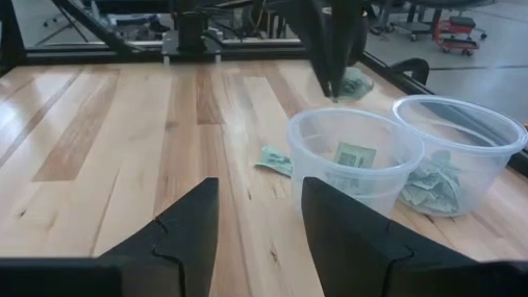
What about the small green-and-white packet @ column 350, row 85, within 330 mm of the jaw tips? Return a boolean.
True

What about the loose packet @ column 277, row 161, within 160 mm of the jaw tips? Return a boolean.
False

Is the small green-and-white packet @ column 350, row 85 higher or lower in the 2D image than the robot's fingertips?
Higher

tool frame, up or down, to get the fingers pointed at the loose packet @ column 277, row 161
Down

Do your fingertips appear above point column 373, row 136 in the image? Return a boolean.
False

